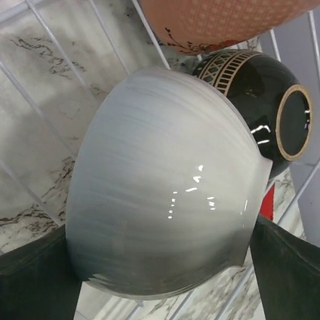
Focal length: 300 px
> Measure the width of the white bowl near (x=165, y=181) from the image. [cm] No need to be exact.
Roughly 7 centimetres.
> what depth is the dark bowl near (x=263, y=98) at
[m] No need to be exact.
I'd estimate 0.19 metres.
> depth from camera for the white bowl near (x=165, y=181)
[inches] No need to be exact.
It's about 4 inches away.
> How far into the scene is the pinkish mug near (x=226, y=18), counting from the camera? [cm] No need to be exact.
That's 16 centimetres.
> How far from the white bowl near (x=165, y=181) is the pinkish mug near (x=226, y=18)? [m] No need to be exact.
Just about 0.11 metres.
